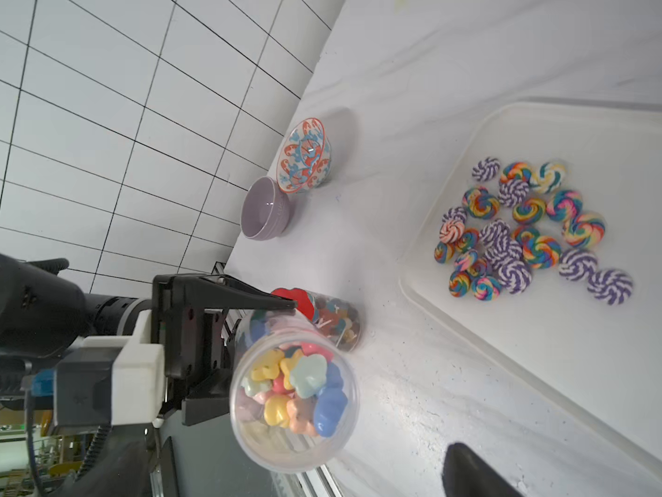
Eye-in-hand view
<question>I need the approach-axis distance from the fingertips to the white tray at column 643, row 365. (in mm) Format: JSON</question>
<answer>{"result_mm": 122}</answer>
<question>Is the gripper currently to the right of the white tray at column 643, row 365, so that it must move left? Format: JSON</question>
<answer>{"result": false}</answer>
